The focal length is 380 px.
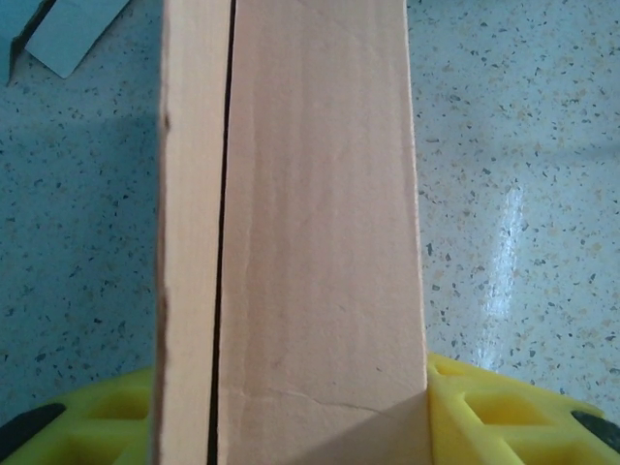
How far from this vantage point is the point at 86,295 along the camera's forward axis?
6.89 inches

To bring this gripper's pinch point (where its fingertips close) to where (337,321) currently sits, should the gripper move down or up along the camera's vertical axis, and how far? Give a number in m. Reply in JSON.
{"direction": "up", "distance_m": 0.018}

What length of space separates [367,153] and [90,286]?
15.8cm

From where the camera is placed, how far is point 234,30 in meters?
0.076

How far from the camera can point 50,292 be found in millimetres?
176

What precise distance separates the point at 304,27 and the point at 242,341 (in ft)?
0.211

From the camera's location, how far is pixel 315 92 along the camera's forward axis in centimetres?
7.6

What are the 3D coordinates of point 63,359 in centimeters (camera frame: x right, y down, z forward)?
(-11.2, 5.8, 16.9)

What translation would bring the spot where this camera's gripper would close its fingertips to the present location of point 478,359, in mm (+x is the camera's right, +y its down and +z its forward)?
(73, 22, 73)

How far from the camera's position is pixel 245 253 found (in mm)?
67

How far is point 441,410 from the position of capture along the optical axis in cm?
6.6

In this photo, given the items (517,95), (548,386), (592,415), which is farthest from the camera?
(517,95)

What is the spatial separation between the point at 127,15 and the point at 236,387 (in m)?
0.222

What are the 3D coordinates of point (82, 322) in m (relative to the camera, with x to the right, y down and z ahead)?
(-0.105, 0.042, 0.173)

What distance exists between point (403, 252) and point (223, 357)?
0.038 metres

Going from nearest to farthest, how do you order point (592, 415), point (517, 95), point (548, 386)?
point (592, 415) < point (548, 386) < point (517, 95)

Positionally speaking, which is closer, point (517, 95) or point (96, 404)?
point (96, 404)

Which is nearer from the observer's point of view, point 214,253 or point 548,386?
point 214,253

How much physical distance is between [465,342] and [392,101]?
0.422 feet

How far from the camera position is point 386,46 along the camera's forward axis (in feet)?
0.266

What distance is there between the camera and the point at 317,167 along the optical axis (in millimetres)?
73

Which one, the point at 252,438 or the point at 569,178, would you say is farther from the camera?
the point at 569,178

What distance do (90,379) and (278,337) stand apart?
14.6cm

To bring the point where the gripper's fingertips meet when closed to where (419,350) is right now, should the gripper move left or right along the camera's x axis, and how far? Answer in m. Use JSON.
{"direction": "right", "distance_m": 0.019}

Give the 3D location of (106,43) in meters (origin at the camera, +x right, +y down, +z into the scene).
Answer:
(-0.110, -0.102, 0.202)

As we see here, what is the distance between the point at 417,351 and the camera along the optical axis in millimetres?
68

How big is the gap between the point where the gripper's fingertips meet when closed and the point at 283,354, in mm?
32
